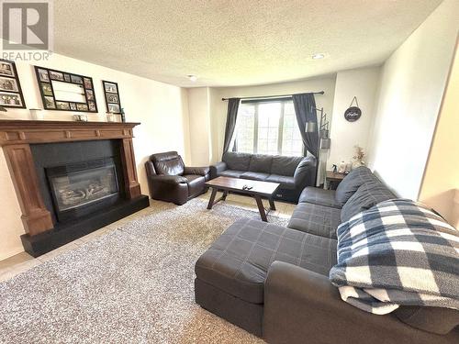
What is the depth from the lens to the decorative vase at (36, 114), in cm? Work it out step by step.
Edge pixels: (29, 114), (42, 114)
Actual span parallel to the image plane ≈ 15.3 cm
Span in pixels = 42 - 29 = 13 px
Focal length ≈ 190 px
Distance from the camera = focal length * actual span / span in pixels = 190 * 15.3 / 13 = 223.6 cm
